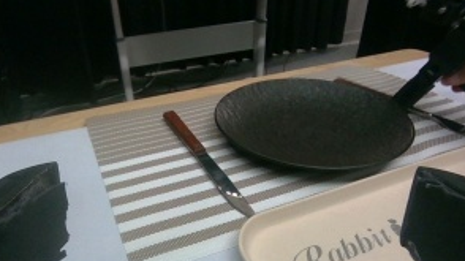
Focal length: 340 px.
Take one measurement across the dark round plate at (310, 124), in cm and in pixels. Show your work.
True size: about 20.1 cm
Opposite edges: (217, 124), (412, 124)
Size in pixels = 412 - 217 = 195 px
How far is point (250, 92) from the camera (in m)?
0.440
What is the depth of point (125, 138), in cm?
39.5
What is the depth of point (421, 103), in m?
0.440
